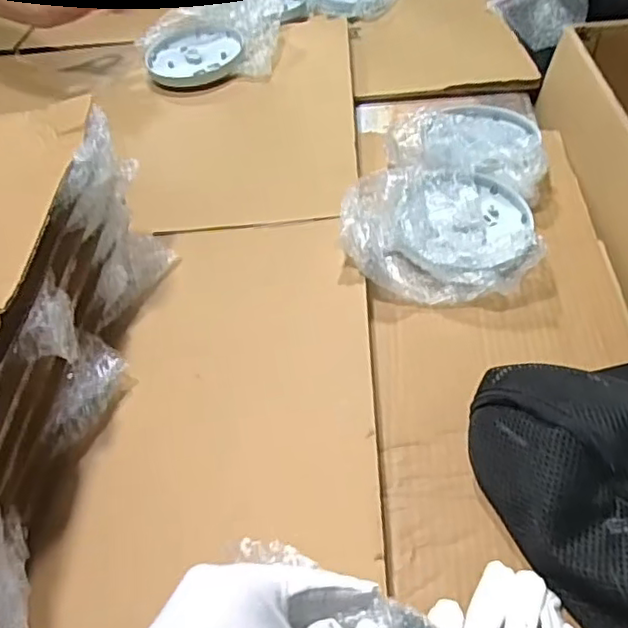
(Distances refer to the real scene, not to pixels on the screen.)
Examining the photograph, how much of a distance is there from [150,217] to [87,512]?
31.2 cm

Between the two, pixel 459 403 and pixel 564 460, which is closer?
pixel 564 460

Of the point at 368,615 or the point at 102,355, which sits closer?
the point at 368,615

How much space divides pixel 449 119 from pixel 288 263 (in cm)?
24.5

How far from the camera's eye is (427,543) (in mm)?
415

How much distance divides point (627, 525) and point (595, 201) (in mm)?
363

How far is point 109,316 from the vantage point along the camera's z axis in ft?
1.697

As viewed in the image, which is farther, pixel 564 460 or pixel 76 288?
pixel 76 288

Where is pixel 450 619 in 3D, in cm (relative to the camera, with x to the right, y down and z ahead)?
(8.5, 18.9, 37.8)

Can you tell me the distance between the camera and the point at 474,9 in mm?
933

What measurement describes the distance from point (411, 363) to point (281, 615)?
273 millimetres

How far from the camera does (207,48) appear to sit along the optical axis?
0.831 meters

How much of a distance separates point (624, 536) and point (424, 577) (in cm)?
12.5

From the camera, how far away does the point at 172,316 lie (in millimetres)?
545

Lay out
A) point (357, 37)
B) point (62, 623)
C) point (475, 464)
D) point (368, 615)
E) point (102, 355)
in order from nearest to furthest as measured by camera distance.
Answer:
point (368, 615) < point (62, 623) < point (475, 464) < point (102, 355) < point (357, 37)

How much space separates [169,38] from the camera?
2.755 ft

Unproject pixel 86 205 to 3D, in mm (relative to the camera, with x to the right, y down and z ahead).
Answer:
(-180, -86, 481)

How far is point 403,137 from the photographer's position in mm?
640

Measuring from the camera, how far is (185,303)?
0.555 metres

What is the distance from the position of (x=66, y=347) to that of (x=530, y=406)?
0.320 m

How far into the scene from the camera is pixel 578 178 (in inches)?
25.97

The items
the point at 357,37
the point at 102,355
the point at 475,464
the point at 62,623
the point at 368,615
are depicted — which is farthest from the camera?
the point at 357,37

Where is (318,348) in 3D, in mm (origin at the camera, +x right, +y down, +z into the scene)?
(4, 29, 508)
